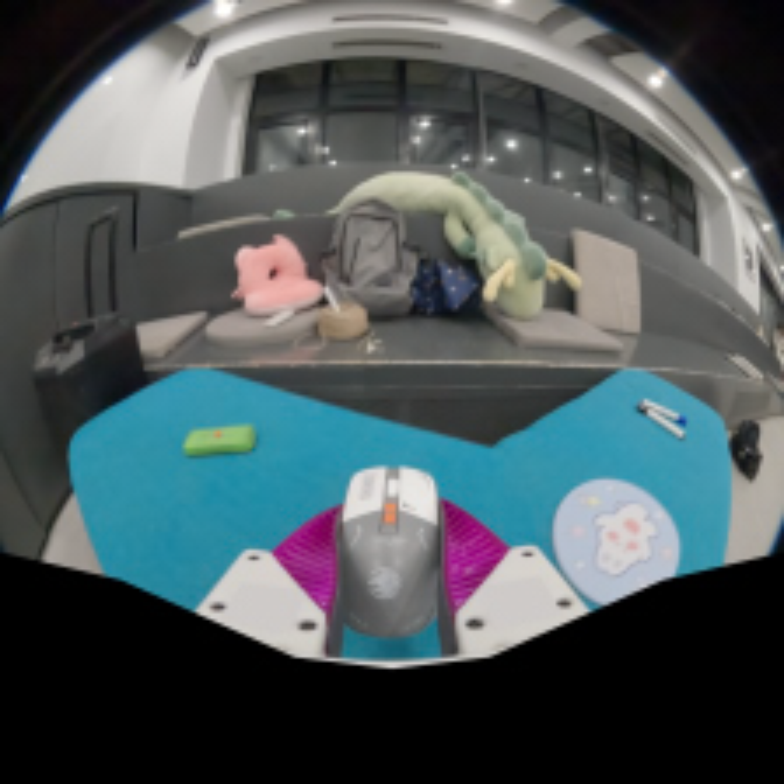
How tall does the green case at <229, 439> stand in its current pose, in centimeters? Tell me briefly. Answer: It's 2.3 centimetres tall.
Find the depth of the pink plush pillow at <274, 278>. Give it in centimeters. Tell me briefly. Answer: Approximately 105.2 centimetres.
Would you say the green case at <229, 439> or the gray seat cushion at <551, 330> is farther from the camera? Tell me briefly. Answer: Probably the gray seat cushion.
